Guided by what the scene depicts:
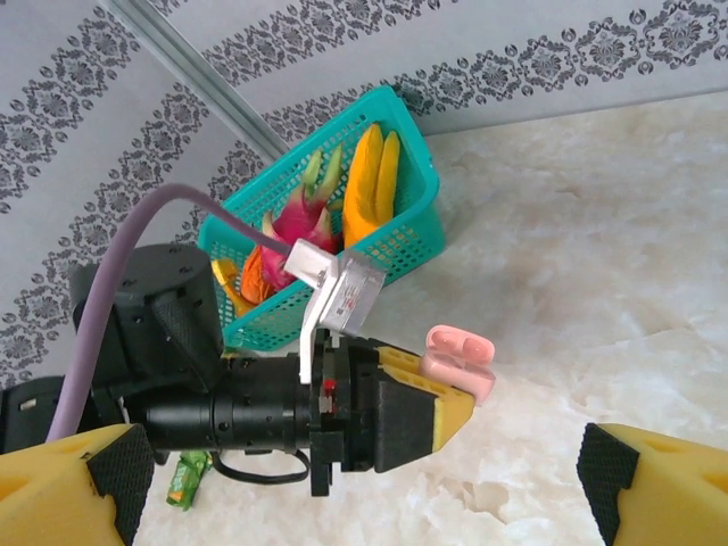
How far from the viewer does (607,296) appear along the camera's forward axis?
0.387 m

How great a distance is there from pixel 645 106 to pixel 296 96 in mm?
481

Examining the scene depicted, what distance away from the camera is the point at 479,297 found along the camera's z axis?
18.20 inches

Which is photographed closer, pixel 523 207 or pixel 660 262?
pixel 660 262

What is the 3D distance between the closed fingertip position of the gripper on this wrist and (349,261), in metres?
0.153

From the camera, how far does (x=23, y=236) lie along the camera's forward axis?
583 mm

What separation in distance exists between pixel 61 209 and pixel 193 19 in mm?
330

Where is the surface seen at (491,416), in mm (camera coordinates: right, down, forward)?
(112, 122, 391)

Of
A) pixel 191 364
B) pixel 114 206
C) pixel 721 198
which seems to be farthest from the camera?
pixel 114 206

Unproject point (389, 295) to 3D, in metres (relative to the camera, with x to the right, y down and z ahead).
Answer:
(0.030, 0.021, 0.535)

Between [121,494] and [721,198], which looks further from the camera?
[721,198]

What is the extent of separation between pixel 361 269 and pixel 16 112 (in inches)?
23.26

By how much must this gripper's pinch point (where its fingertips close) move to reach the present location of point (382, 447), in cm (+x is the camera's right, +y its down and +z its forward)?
(1.0, 6.1, 16.1)

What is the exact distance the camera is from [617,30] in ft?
1.374

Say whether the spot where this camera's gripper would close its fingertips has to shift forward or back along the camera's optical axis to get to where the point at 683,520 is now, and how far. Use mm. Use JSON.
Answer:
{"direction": "back", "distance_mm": 29}

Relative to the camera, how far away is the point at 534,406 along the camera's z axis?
375 millimetres

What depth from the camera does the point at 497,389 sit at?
0.401 metres

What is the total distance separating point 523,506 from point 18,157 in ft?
2.294

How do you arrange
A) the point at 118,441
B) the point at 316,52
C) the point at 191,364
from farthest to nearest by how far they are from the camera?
1. the point at 316,52
2. the point at 191,364
3. the point at 118,441

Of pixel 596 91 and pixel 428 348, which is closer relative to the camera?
pixel 428 348

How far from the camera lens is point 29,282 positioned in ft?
1.941

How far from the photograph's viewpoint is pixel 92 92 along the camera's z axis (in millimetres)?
628

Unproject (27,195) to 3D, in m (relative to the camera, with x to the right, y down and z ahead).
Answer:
(-0.443, -0.109, 0.583)

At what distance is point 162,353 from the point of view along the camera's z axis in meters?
0.222

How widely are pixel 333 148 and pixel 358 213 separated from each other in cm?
14.2

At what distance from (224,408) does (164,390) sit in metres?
0.033

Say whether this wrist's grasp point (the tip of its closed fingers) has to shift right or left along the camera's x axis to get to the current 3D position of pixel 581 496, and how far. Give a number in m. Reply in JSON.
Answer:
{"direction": "right", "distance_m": 0.158}
